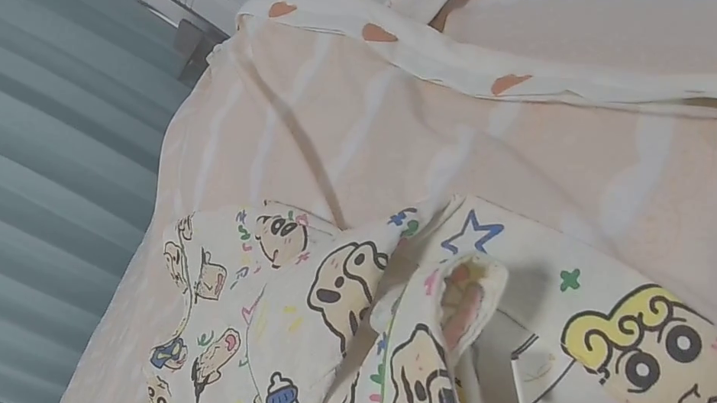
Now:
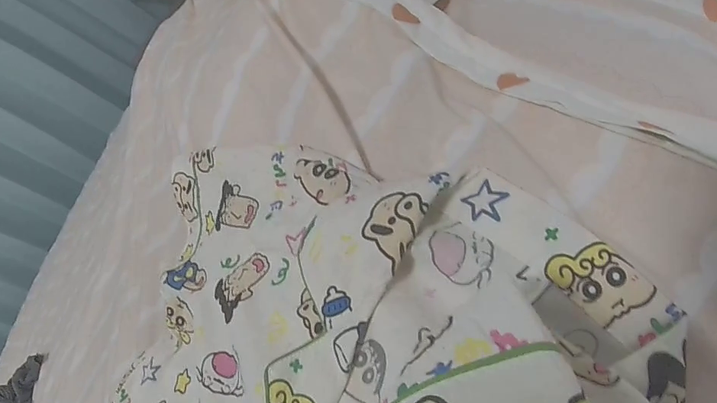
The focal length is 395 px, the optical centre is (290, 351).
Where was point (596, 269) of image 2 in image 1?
[648, 332]
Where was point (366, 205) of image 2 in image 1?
[314, 264]
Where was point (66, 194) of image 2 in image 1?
[115, 263]
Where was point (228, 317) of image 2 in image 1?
[197, 401]
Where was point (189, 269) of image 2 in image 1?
[176, 345]
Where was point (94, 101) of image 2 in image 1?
[144, 175]
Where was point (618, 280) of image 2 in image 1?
[687, 350]
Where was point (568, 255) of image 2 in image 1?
[599, 312]
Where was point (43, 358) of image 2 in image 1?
out of view
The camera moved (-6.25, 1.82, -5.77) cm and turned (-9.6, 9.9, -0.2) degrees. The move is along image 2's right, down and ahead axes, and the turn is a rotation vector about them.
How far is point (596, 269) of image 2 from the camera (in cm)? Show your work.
Match in image 1: (648, 332)
Lens distortion: too large to triangulate
Estimated depth ≈ 15.1 cm
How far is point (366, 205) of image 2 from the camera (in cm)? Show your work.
Match in image 1: (314, 264)
Lens distortion: small
Corrected for the turn = (314, 264) rotated by (9.6, -9.9, 0.2) degrees = (245, 190)
Disparity in x = 245 - 366 = -121 px
Pixels from centre = 245 - 290 = -45 px
Depth = (focal length · move right - pixels from centre · move ahead) / disparity = (395 · (-6.25) - (-45) · (-5.77)) / (-121) = (-2468.75 - 259.65) / (-121) = -2728.4 / (-121) = 22.5 cm
